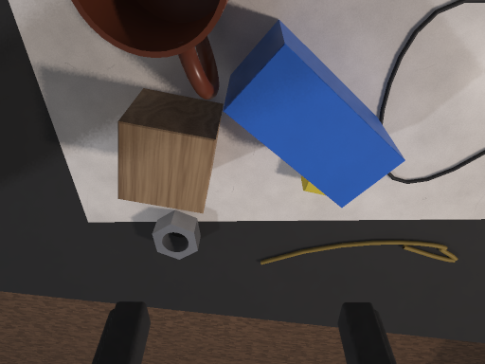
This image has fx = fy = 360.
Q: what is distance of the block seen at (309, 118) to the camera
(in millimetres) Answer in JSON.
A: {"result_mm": 211}
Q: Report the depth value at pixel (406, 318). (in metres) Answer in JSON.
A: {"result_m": 0.415}
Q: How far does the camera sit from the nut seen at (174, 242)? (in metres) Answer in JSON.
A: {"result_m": 0.351}
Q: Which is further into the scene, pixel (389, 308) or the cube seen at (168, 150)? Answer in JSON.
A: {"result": "pixel (389, 308)"}
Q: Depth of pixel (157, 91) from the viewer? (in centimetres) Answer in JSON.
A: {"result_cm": 27.3}
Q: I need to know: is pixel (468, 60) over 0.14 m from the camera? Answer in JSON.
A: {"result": true}
